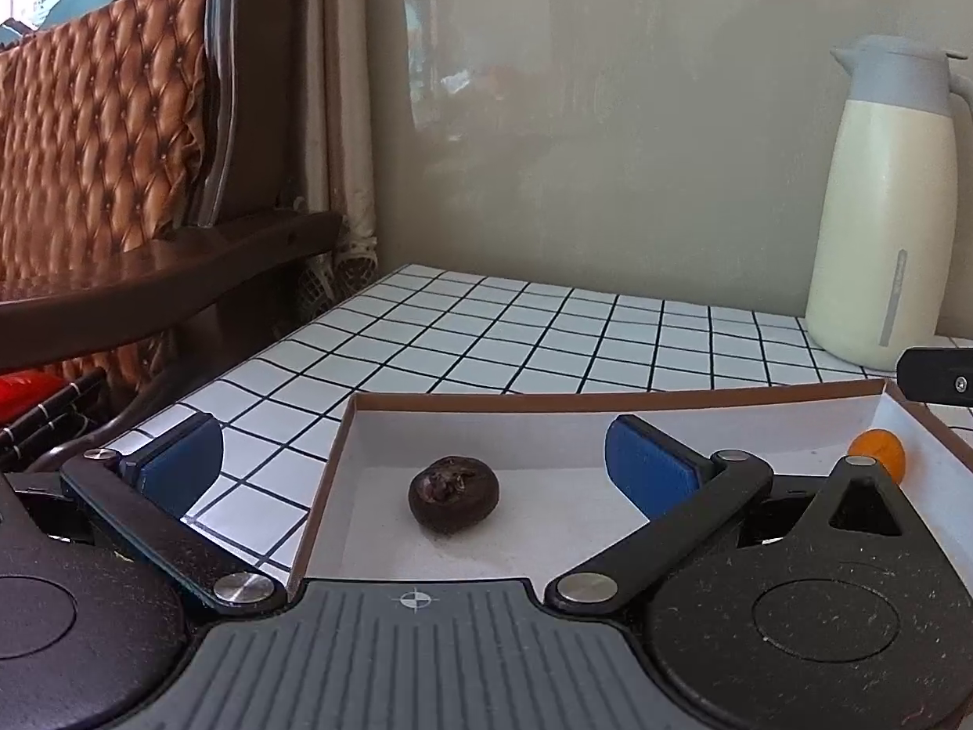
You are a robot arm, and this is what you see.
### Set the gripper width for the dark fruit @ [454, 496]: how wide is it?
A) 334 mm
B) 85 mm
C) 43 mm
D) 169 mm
C

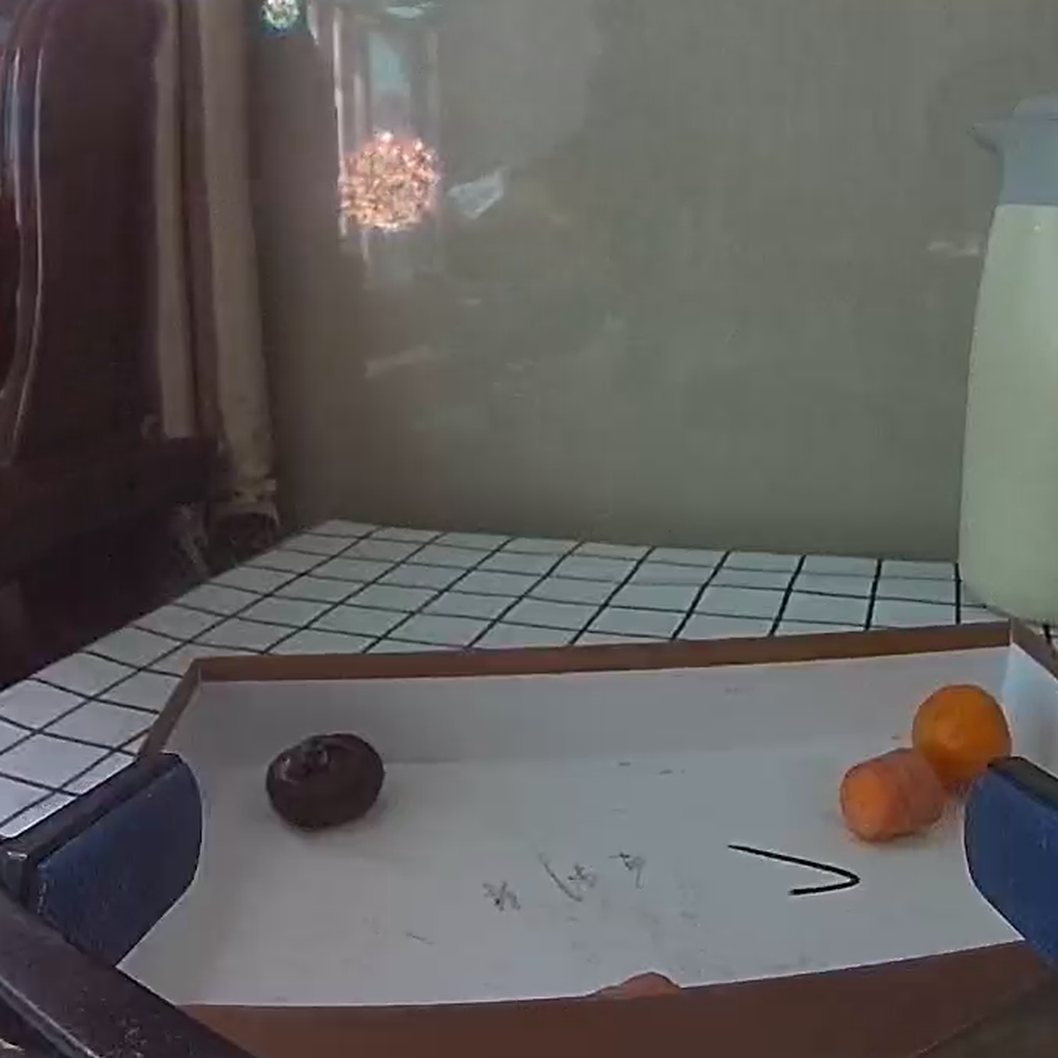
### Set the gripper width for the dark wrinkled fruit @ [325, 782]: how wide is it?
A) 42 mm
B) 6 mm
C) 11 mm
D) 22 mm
A

